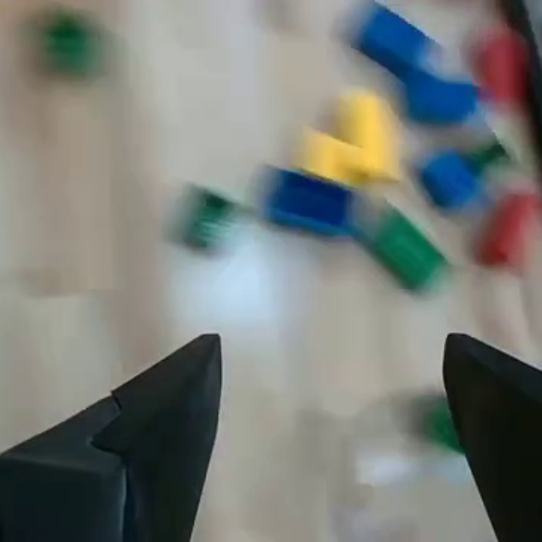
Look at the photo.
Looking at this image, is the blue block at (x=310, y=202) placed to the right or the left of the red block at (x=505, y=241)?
Left
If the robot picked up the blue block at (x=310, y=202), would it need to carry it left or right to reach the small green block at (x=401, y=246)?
Right
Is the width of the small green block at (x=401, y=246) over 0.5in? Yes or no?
Yes
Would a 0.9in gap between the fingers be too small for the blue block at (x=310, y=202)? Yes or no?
Yes
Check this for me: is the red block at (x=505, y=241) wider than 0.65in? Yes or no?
Yes
